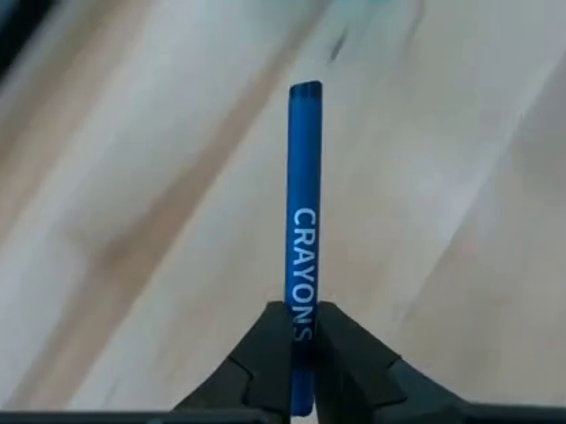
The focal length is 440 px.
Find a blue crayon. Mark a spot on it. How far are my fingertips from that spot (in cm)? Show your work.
Where the fingertips would meet: at (304, 326), depth ≈ 11.0 cm
Blue crayon: at (304, 102), depth ≈ 8.9 cm
Ahead = object depth - fingertip depth = 8.9 - 11.0 = -2.1 cm
Right of the fingertips ≈ -0.2 cm
Down from the fingertips ≈ -4.9 cm
Distance = √(ahead² + right² + down²) = √((-2.1)² + (-0.2)² + (-4.9)²) = 5.3 cm
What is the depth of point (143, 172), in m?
0.17
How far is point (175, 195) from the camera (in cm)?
17.3
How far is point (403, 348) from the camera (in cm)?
16.3
